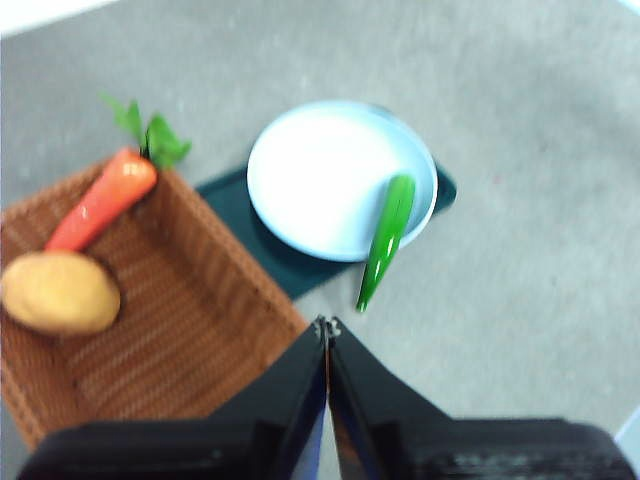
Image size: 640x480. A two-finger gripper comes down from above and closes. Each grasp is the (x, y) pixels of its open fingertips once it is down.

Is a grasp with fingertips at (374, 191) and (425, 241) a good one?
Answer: Yes

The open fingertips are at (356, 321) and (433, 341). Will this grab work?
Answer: No

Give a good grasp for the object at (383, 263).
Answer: [[375, 190], [441, 203]]

